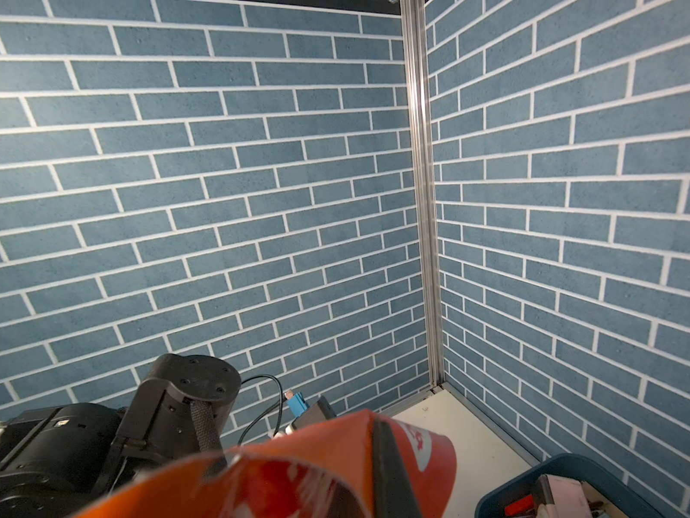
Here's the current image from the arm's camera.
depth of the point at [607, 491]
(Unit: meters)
0.425 m.
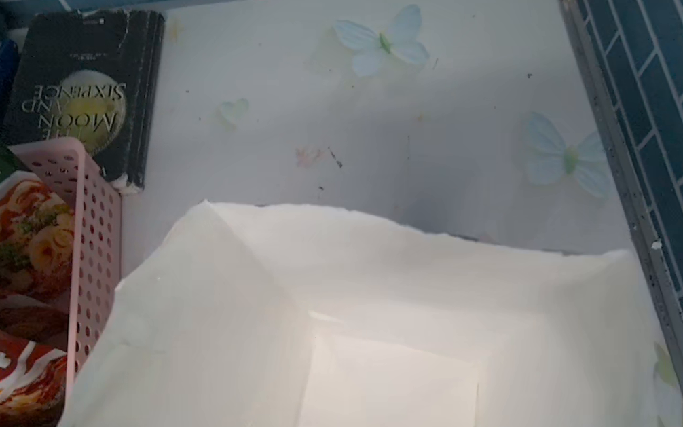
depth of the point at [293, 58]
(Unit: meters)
0.558 m.
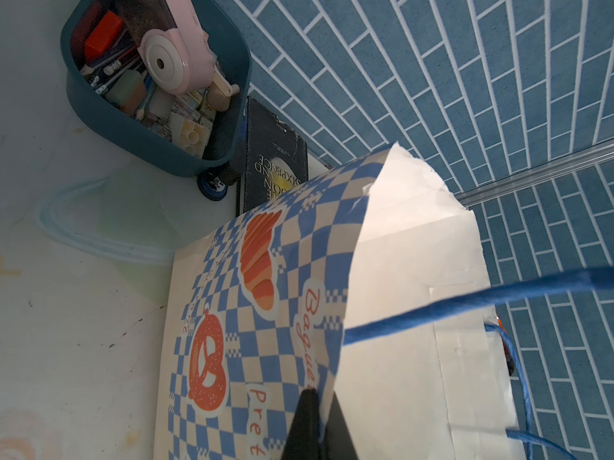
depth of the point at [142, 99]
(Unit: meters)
0.301 m.
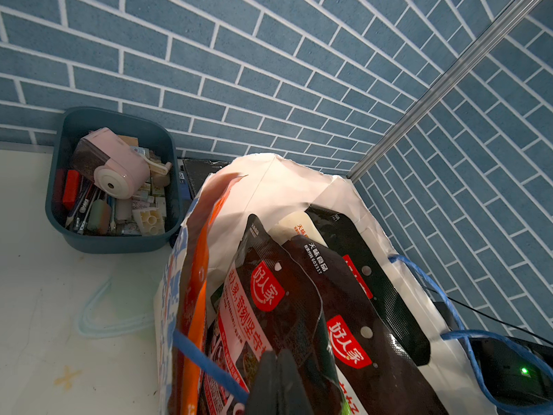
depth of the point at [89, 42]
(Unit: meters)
0.338 m.
